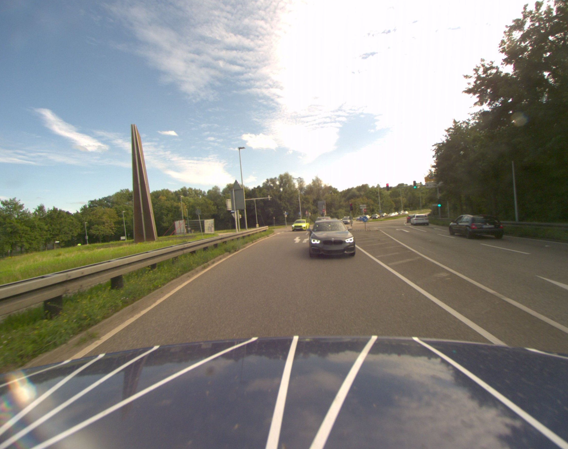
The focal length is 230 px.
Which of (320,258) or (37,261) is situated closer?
(320,258)

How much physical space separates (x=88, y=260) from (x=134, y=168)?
15098 mm

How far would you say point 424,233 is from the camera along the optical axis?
60.3 ft

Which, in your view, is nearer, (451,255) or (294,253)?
(451,255)

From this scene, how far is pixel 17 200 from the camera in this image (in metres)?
57.4

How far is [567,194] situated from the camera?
13.8 meters

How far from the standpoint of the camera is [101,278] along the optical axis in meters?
4.27

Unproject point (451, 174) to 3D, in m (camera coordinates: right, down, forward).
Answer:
(16.15, -4.81, 21.37)

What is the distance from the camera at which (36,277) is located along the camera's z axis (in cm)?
813

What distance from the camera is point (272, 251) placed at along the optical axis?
12.2 m

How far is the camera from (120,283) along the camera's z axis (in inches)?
186

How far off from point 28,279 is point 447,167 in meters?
30.2

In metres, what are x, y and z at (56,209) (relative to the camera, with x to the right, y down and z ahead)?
(-64.89, -4.44, 70.12)

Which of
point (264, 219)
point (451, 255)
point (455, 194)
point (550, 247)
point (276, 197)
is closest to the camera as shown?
point (451, 255)

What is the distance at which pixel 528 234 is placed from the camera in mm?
12133

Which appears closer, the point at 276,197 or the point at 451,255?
the point at 451,255

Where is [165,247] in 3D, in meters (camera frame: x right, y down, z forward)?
(-7.74, 1.51, 15.76)

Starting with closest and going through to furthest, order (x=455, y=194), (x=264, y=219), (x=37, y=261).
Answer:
(x=37, y=261) → (x=455, y=194) → (x=264, y=219)

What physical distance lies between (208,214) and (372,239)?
6513 centimetres

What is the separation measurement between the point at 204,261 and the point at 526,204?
86.5 ft

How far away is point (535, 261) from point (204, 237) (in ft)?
78.3

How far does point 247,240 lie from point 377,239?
871 centimetres

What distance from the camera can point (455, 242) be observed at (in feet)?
39.8
